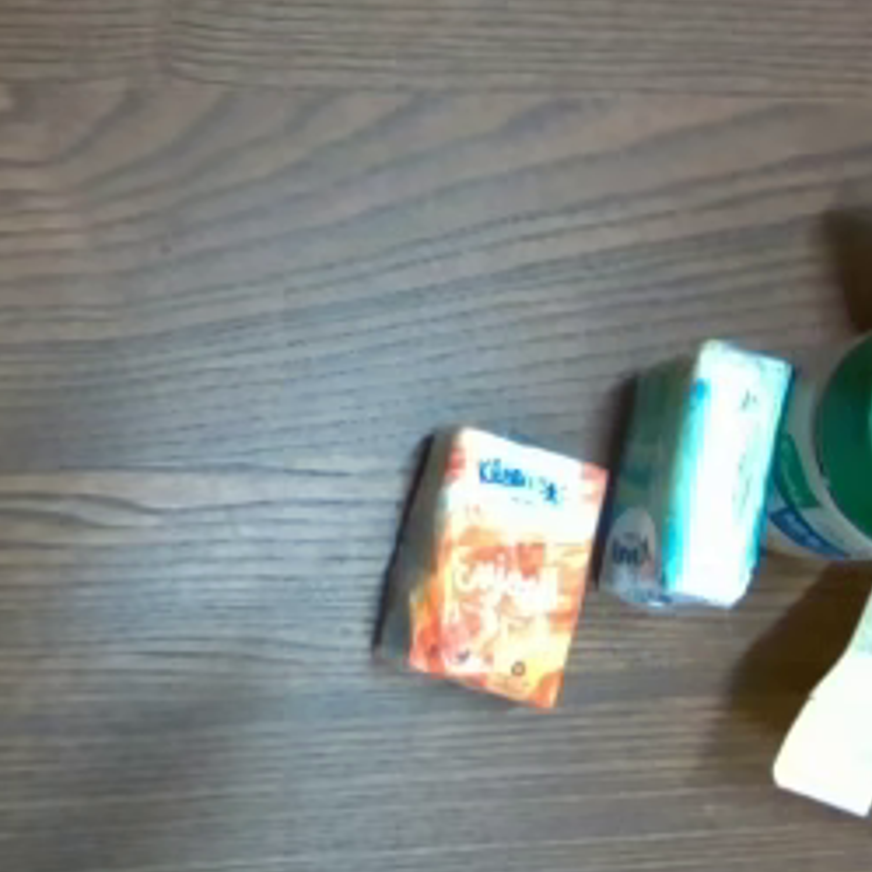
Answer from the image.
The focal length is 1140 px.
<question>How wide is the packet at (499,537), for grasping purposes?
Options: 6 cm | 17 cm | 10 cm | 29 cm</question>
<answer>6 cm</answer>
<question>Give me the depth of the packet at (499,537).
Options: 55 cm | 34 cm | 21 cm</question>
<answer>34 cm</answer>
